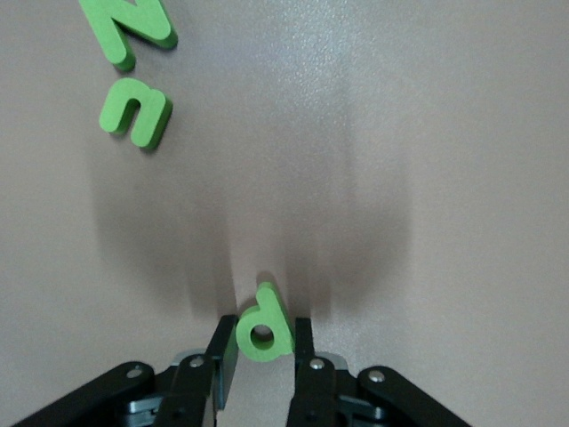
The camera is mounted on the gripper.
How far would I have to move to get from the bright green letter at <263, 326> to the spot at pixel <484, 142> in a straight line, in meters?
~0.126 m
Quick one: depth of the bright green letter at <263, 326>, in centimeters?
Its depth is about 15.9 cm.
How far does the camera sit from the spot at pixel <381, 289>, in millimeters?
Looks like 155 mm.
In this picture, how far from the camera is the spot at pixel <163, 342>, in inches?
Estimated at 6.4 in.
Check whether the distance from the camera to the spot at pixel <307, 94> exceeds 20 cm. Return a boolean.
false
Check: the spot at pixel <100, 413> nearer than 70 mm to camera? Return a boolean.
false
